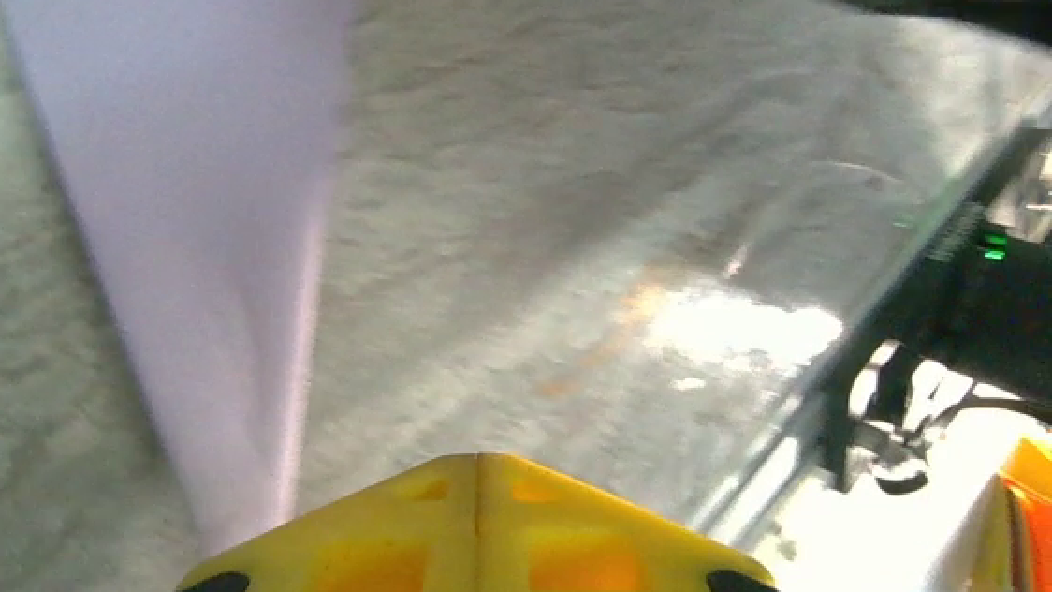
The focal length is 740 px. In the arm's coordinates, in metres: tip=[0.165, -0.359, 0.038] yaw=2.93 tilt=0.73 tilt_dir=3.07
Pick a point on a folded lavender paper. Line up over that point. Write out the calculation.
Folded lavender paper: pixel (191, 145)
Where the gripper would land: (351, 401)
Offset right in the image ~ -0.020 m
Offset up in the image ~ 0.044 m
Image right, in the arm's axes = (cos(yaw), sin(yaw)) = (cos(2.93), sin(2.93)) = (-0.978, 0.210)
Image up, in the arm's axes = (-sin(yaw), cos(yaw)) = (-0.210, -0.978)
Move = offset right * image right + offset up * image up = -0.020 * (-0.978, 0.210) + 0.044 * (-0.210, -0.978) = (0.010, -0.047) m
Target = tip + move = (0.165, -0.359) + (0.010, -0.047) = (0.175, -0.406) m
Distance to move = sqrt(0.010**2 + (-0.047)**2) = 0.048 m
Lined up already (within 0.02 m)? 0.048 >= 0.02, so no
